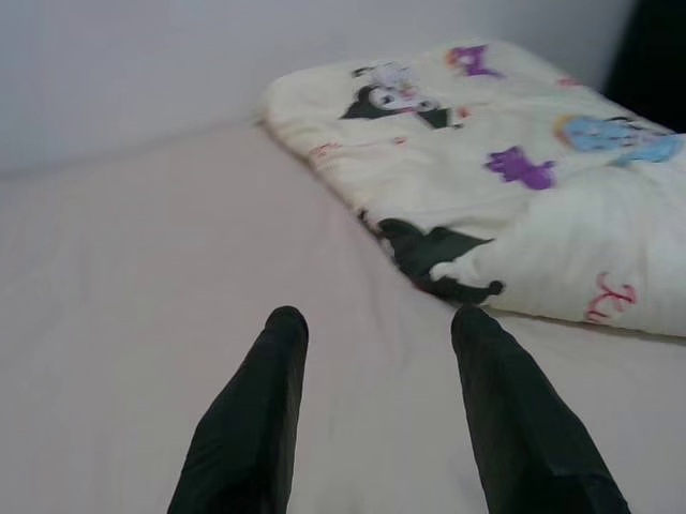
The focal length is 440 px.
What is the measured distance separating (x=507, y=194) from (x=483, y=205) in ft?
0.162

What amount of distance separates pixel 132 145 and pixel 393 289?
0.598 metres

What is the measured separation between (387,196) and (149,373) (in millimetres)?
351

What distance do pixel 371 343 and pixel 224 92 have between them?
0.598m

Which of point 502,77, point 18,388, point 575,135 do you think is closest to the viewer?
point 18,388

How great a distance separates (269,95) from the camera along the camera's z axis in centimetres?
80.8

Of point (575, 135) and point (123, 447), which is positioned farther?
point (575, 135)

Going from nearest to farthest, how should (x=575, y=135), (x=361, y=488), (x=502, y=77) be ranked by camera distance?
(x=361, y=488), (x=575, y=135), (x=502, y=77)

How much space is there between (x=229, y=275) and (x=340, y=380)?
0.207 meters

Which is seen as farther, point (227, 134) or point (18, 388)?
point (227, 134)

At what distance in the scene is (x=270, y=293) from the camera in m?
0.528

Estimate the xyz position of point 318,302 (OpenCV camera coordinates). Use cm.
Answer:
(-3.3, 5.4, 51.5)

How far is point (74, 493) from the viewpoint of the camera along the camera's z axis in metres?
0.368

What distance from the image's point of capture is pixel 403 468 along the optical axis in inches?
14.82

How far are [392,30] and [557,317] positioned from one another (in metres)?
0.678

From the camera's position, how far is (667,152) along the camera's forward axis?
52.6 cm

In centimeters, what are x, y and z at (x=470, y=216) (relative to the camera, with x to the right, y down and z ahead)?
(15.2, -5.0, 54.2)

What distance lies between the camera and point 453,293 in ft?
1.610

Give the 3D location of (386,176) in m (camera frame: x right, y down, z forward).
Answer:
(0.055, -0.112, 0.609)

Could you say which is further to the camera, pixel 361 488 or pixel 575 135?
pixel 575 135

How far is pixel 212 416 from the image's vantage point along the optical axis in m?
0.070

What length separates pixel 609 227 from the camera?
0.443 meters

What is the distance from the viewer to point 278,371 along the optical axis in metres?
0.078
